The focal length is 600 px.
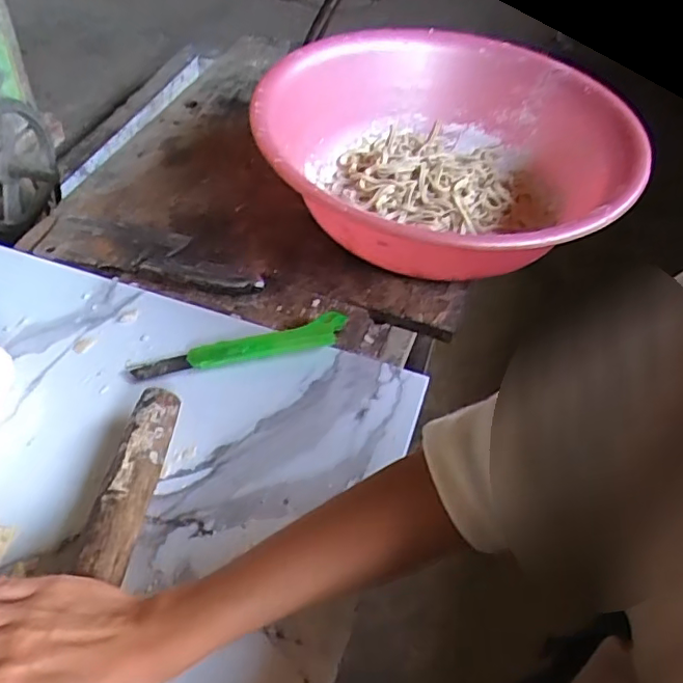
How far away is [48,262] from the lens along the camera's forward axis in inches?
24.11

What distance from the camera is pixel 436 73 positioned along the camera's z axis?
2.646ft

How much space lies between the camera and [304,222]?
68.1 cm

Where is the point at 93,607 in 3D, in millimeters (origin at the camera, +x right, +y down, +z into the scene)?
(-145, 156, 353)

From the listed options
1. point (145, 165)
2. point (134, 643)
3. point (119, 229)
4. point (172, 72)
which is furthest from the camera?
point (172, 72)

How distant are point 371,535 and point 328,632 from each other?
83mm

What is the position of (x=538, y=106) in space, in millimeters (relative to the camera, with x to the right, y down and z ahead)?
(251, -300, 771)

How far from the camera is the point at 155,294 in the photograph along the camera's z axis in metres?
0.597

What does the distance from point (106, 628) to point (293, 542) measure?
0.115 metres

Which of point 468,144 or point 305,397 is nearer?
point 305,397

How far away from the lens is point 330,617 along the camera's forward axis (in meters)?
0.405

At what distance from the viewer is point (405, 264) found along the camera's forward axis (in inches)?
23.74

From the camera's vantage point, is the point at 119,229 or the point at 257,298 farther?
the point at 119,229

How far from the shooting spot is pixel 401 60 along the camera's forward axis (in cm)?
78.3

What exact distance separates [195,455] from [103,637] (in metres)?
0.161

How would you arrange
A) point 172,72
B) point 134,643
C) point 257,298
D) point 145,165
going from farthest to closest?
point 172,72 > point 145,165 > point 257,298 > point 134,643

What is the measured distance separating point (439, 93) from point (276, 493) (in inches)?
23.37

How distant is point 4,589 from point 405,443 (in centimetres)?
29.9

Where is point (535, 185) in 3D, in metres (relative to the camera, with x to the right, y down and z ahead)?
(0.243, -0.196, 0.758)

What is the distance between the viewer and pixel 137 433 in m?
0.449

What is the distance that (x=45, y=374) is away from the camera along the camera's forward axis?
52.5 cm

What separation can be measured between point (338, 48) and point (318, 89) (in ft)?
0.228

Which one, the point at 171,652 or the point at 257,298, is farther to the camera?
the point at 257,298
